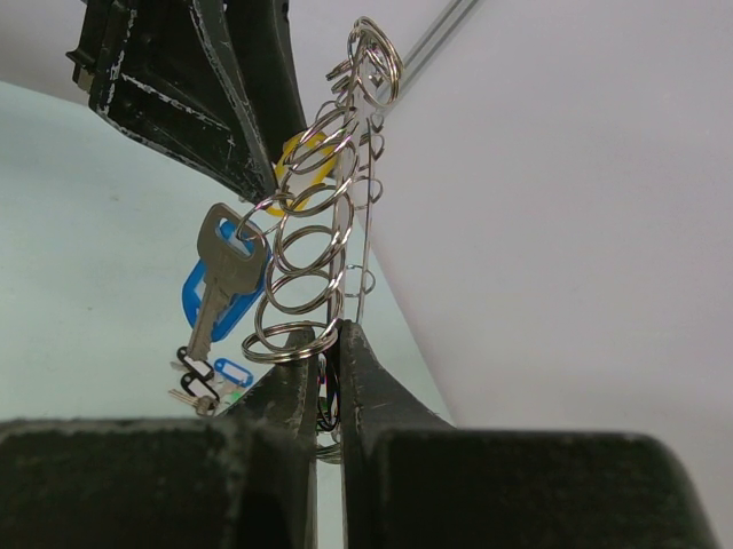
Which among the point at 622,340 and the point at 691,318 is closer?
the point at 691,318

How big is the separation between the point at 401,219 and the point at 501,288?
9.22 inches

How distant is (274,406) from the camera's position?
0.08 m

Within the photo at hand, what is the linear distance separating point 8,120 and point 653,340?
0.81 meters

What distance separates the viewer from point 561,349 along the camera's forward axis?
672 millimetres

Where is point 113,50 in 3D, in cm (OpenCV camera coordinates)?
(-10.1, -9.0, 19.0)

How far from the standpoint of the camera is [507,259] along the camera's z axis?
74.0 centimetres

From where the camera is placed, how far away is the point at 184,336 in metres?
0.54

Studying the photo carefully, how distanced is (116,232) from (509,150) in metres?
0.56

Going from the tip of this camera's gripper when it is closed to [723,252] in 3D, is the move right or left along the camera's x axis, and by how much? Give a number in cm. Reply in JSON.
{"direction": "right", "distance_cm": 40.0}

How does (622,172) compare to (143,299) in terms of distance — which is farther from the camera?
(622,172)

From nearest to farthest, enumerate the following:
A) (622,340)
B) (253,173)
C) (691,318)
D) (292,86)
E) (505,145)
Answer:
(253,173), (292,86), (691,318), (622,340), (505,145)

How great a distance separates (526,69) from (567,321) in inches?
14.91

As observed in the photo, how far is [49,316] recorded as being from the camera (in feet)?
1.50

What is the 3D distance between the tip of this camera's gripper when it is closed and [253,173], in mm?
99

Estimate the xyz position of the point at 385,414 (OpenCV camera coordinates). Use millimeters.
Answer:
(3, 23, 80)

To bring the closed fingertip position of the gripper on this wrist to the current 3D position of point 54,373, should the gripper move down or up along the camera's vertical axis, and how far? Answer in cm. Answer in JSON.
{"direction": "down", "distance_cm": 7.3}

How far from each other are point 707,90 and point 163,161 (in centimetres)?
69.3

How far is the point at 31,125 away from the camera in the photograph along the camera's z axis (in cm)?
57.8

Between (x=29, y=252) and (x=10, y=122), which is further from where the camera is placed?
(x=10, y=122)

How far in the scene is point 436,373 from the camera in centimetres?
80.4

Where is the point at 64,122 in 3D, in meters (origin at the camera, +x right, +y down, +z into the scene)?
(-0.395, -0.199, 0.617)

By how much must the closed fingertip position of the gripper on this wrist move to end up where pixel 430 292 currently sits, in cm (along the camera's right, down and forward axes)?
(11.5, 1.2, 68.2)

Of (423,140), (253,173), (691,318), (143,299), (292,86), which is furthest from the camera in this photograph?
(423,140)

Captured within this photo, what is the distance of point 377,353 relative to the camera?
74.6cm

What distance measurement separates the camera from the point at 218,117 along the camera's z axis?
8.04 inches

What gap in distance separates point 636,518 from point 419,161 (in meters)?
0.87
